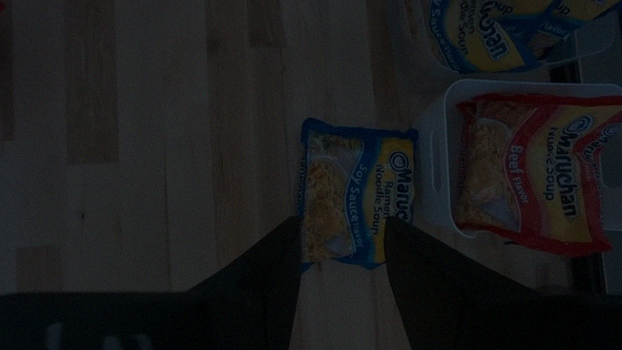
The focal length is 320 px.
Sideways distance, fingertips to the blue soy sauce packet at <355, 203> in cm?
right 2.9 cm
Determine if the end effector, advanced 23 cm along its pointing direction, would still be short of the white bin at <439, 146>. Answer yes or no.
no
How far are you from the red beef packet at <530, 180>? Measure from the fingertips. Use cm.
about 23.9 cm
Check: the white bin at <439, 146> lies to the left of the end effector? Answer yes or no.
no
